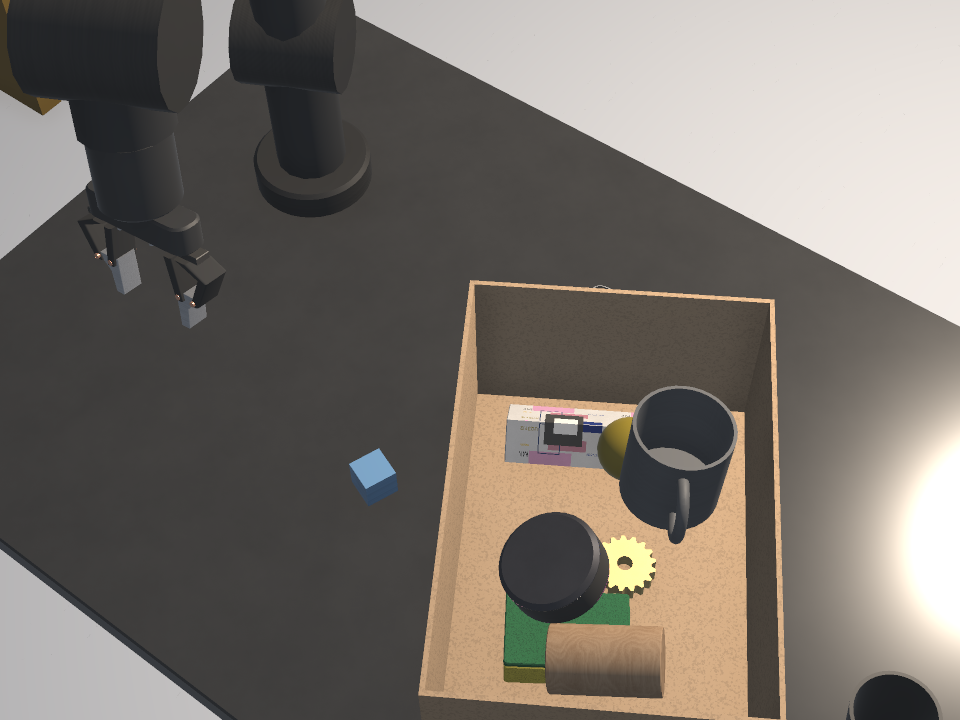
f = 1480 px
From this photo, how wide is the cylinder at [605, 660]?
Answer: For the cylinder at [605, 660], the width is 5 cm.
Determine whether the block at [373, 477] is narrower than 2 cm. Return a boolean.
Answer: False
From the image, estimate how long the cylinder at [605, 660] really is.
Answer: In real life, the cylinder at [605, 660] is about 9 cm long.
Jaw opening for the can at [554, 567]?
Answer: The real-world width of the can at [554, 567] is close to 8 cm.
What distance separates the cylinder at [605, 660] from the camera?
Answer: The cylinder at [605, 660] has a depth from the camera of 114 cm.
